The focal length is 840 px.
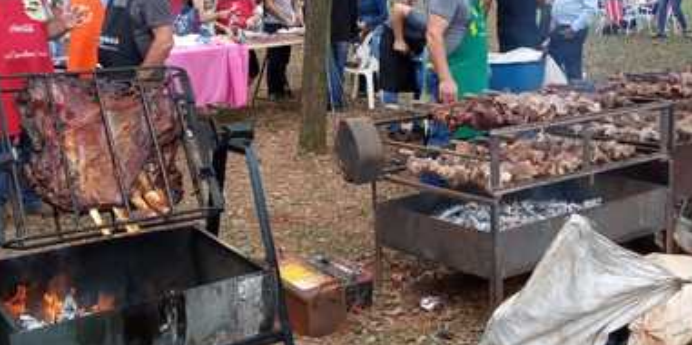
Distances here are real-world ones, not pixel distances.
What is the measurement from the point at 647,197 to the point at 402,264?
1545 mm

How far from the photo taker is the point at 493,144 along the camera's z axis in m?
4.18

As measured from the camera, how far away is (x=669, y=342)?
411cm

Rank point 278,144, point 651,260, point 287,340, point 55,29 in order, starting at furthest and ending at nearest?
point 278,144
point 55,29
point 651,260
point 287,340

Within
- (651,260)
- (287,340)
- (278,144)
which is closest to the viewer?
(287,340)

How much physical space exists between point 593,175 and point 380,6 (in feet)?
23.6

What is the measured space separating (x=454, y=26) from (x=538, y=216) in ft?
4.81

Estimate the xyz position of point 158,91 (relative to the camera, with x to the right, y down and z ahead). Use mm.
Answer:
(-799, -345, 3544)

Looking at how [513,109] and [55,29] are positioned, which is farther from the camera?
[55,29]

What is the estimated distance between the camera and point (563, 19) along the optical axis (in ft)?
30.6

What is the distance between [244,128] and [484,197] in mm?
1485

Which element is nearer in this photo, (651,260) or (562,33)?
(651,260)

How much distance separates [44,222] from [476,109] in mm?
3504

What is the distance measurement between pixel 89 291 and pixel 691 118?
4.08 metres

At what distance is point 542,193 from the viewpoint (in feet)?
17.9

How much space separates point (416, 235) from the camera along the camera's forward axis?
15.4ft

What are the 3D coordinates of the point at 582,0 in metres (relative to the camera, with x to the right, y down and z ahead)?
(2.53, -1.85, 9.14)

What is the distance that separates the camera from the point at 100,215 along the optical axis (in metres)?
3.44

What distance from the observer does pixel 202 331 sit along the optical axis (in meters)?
3.13

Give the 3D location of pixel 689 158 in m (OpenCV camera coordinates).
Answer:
(2.10, -0.09, 5.29)

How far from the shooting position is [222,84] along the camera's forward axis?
31.1 ft

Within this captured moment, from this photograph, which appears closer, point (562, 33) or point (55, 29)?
point (55, 29)

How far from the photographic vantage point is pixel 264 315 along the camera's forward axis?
10.8 ft
